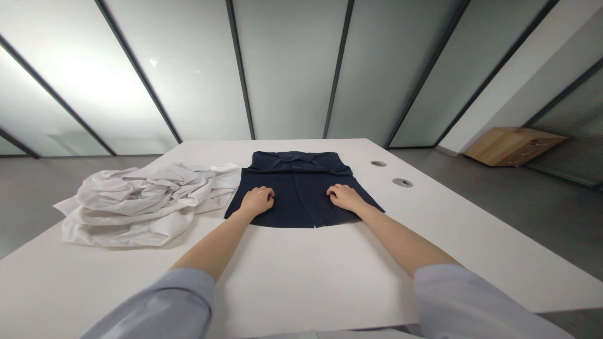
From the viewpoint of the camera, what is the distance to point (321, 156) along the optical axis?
0.80m

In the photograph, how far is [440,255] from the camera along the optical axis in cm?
31.0

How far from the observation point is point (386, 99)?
1898 millimetres

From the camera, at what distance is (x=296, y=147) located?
0.90 m

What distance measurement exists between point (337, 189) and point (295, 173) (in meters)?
0.20

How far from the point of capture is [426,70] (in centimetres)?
176.7

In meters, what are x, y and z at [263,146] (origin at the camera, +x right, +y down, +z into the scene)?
(-0.221, -0.180, 0.890)

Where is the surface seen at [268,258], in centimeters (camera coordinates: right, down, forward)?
(-7.1, 25.1, 32.3)

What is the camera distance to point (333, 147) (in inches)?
35.93

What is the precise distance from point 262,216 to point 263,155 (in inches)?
17.76

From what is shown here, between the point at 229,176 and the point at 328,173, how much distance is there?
38.7cm

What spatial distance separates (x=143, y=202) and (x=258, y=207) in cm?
28.8

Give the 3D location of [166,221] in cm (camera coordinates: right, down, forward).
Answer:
(-34.2, 17.5, 36.5)

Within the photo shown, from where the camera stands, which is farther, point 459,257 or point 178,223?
point 459,257

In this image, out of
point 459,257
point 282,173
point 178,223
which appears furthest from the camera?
point 282,173

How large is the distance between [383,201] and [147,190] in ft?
2.24

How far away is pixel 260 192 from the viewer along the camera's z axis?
44.6 cm

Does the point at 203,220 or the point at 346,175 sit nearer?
the point at 203,220

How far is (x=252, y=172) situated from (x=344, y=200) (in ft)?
1.22

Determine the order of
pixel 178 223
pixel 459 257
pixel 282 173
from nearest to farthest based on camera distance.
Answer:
pixel 178 223 → pixel 459 257 → pixel 282 173

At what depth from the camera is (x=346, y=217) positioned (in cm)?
44.5

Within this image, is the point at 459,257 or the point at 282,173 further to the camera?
the point at 282,173

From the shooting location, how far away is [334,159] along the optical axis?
30.75 inches
